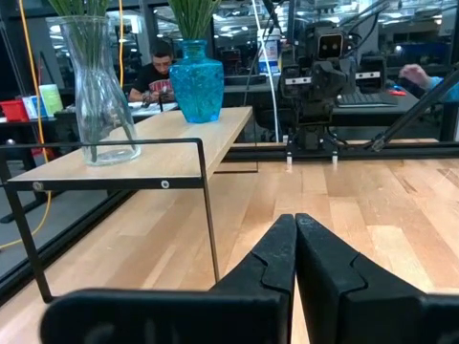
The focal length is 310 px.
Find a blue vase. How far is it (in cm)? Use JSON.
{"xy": [196, 73], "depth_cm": 47.6}
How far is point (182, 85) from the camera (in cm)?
48.9
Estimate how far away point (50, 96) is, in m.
2.101
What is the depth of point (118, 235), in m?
0.477
